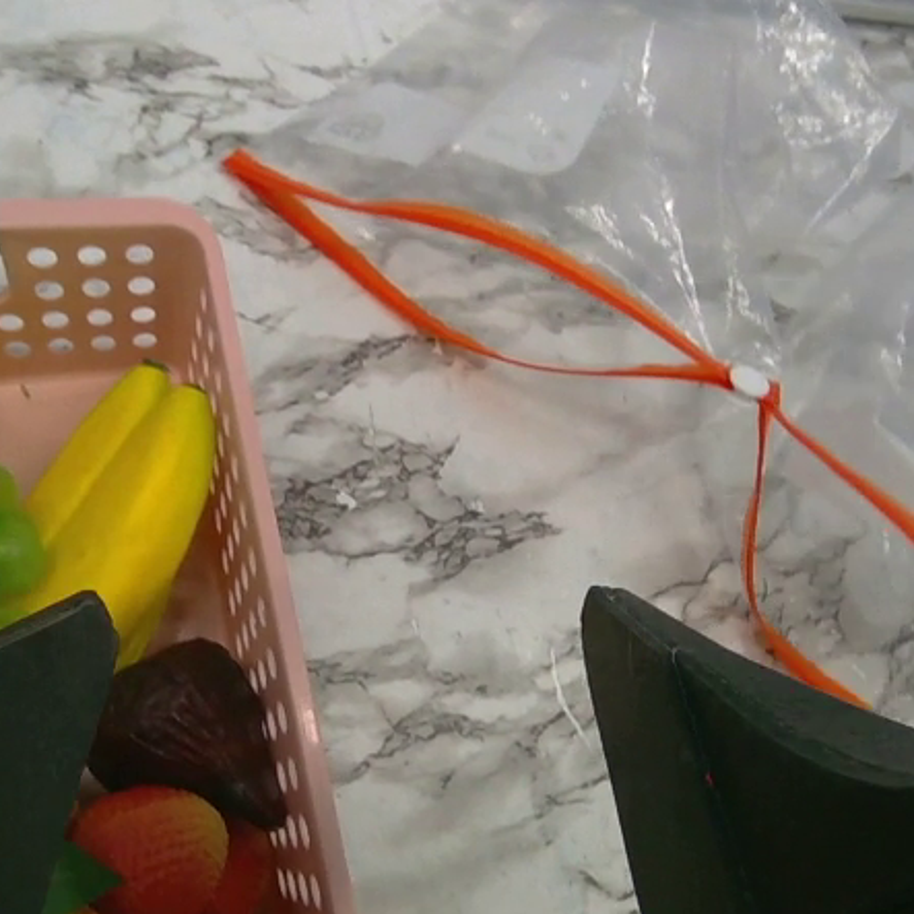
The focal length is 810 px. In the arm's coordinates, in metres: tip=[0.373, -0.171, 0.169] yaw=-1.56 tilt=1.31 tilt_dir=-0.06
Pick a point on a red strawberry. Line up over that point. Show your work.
Red strawberry: at (159, 836)
Where the gripper would land: (292, 682)
Error right in the picture: about -0.029 m
Error up in the picture: about -0.037 m
Picture right, in the arm's axes = (cos(yaw), sin(yaw)) = (cos(-1.56), sin(-1.56)) = (0.011, -1.000)
Picture up, in the arm's axes = (-sin(yaw), cos(yaw)) = (1.000, 0.011)
Move = error right * picture right + error up * picture up = -0.029 * (0.011, -1.000) + (-0.037) * (1.000, 0.011) = (-0.037, 0.029) m
Goal = tip + move = (0.373, -0.171) + (-0.037, 0.029) = (0.336, -0.142) m
Distance to move = sqrt((-0.037)^2 + 0.029^2) = 0.047 m
Lined up already (within 0.02 m)? 0.047 >= 0.02, so no
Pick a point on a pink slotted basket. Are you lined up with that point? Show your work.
Pink slotted basket: at (114, 279)
Where the gripper would land: (292, 682)
Error right in the picture: about -0.062 m
Error up in the picture: about 0.134 m
Picture right, in the arm's axes = (cos(yaw), sin(yaw)) = (cos(-1.56), sin(-1.56)) = (0.011, -1.000)
Picture up, in the arm's axes = (-sin(yaw), cos(yaw)) = (1.000, 0.011)
Move = error right * picture right + error up * picture up = -0.062 * (0.011, -1.000) + 0.134 * (1.000, 0.011) = (0.133, 0.063) m
Goal = tip + move = (0.373, -0.171) + (0.133, 0.063) = (0.506, -0.108) m
Distance to move = sqrt(0.133^2 + 0.063^2) = 0.147 m
Lined up (within 0.02 m)? 0.147 >= 0.02, so no
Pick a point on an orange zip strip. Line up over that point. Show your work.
Orange zip strip: at (279, 190)
Where the gripper would land: (292, 682)
Error right in the picture: about -0.005 m
Error up in the picture: about 0.234 m
Picture right, in the arm's axes = (cos(yaw), sin(yaw)) = (cos(-1.56), sin(-1.56)) = (0.011, -1.000)
Picture up, in the arm's axes = (-sin(yaw), cos(yaw)) = (1.000, 0.011)
Move = error right * picture right + error up * picture up = -0.005 * (0.011, -1.000) + 0.234 * (1.000, 0.011) = (0.234, 0.008) m
Goal = tip + move = (0.373, -0.171) + (0.234, 0.008) = (0.607, -0.163) m
Distance to move = sqrt(0.234^2 + 0.008^2) = 0.234 m
Lined up already (within 0.02 m)? 0.234 >= 0.02, so no
